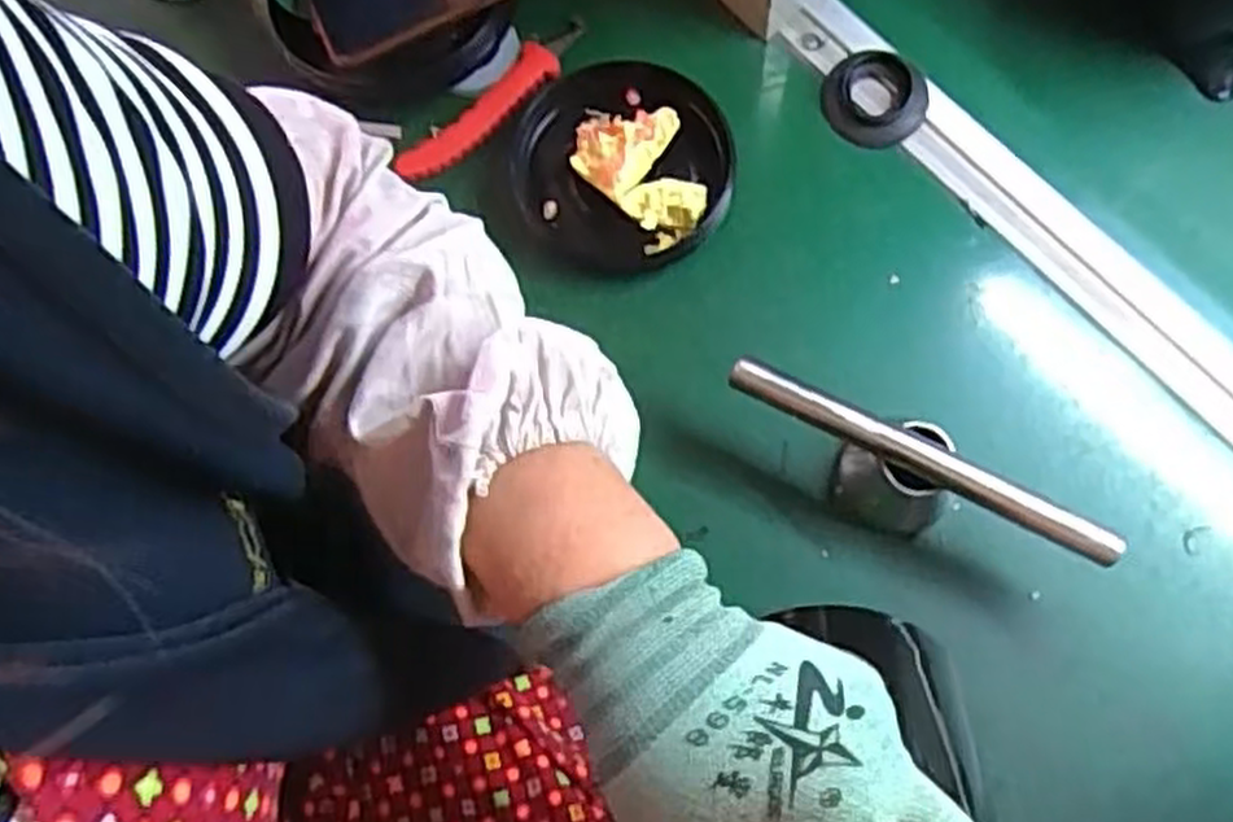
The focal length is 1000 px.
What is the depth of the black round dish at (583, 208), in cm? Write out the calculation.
Edge pixels: (506, 169), (736, 169)
Real span ~ 12.3 cm
Span in the image = 736 - 506 = 230 px
Depth = focal length * real span / span in the image = 1000 * 12.3 / 230 = 53.5 cm
